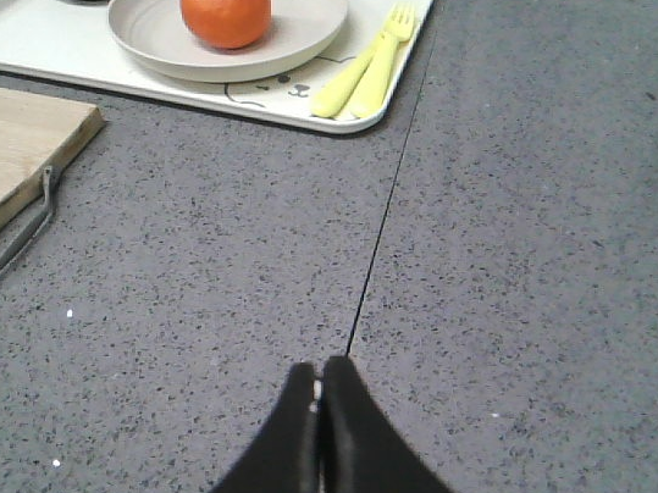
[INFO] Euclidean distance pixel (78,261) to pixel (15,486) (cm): 13
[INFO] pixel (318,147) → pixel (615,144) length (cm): 21
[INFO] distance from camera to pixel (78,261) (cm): 34
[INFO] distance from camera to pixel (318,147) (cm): 42
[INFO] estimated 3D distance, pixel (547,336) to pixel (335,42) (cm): 32
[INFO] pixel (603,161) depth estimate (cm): 41
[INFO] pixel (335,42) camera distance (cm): 51
